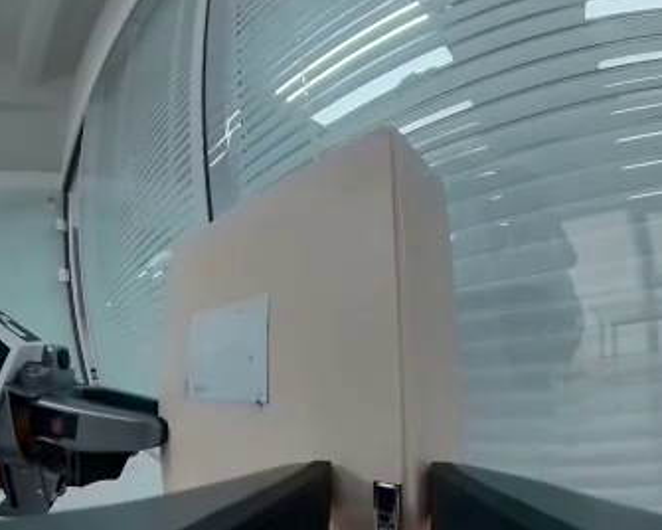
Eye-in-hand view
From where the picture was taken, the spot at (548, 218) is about 6.8 inches away.
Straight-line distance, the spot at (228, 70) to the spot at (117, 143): 24.3 inches.
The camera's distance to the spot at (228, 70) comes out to 16.6 inches.
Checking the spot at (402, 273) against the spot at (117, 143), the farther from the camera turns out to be the spot at (117, 143).
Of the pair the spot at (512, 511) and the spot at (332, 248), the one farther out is the spot at (332, 248).
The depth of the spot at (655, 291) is 4.9 inches.
